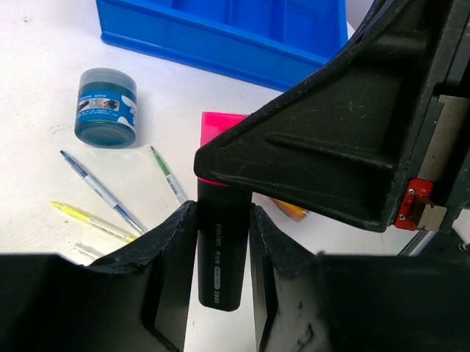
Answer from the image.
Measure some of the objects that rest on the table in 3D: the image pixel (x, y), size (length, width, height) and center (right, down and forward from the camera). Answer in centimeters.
- blue glue jar: [106, 110]; [7.4, 5.9, 6.3]; [-14.6, -7.4, 33.5] cm

